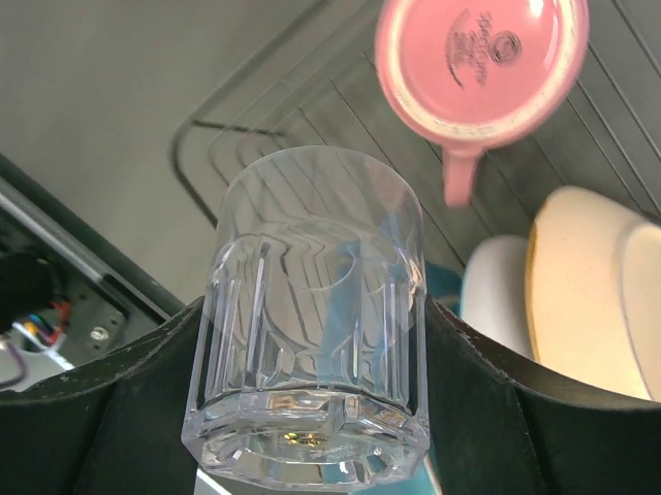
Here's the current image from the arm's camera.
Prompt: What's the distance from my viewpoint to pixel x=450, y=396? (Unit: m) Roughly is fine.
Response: 0.10 metres.

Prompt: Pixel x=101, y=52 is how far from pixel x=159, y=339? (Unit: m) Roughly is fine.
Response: 0.34 metres.

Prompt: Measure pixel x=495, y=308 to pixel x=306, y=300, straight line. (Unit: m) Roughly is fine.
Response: 0.13 metres.

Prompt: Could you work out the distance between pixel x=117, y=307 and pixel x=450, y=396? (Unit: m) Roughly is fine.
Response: 0.40 metres.

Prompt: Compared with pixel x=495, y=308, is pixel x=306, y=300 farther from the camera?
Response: No.

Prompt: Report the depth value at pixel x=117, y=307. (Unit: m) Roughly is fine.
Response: 0.41 metres.

